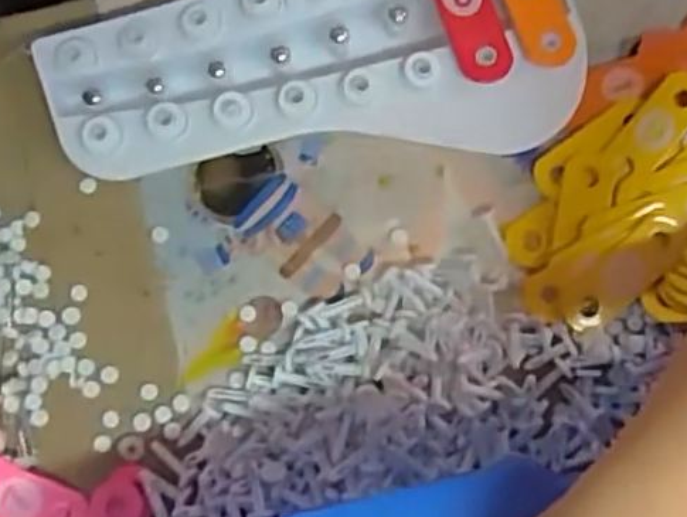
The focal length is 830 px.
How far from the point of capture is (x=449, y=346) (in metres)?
0.361

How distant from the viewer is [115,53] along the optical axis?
0.354 metres

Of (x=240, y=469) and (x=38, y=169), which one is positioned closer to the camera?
(x=240, y=469)

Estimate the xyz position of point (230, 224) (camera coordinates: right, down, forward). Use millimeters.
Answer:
(-51, -16, 378)

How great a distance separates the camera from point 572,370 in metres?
0.368

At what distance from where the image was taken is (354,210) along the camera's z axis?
0.382 metres

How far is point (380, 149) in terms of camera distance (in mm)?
386

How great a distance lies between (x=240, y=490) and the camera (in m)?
0.348

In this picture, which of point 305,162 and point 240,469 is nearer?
point 240,469

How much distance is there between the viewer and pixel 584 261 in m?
0.374

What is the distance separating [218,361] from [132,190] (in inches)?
3.44

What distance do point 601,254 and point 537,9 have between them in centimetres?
11.2

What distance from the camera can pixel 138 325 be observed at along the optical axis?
375 millimetres

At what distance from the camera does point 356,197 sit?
0.383 meters

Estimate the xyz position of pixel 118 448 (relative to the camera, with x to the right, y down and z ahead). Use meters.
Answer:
(-0.098, 0.082, 0.367)

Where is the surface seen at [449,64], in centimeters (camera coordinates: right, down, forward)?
(4.6, -8.4, 35.4)

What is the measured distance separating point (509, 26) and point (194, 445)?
0.743ft

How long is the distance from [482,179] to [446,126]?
0.041m

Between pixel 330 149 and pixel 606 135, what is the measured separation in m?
0.127

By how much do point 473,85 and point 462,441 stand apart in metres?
0.150
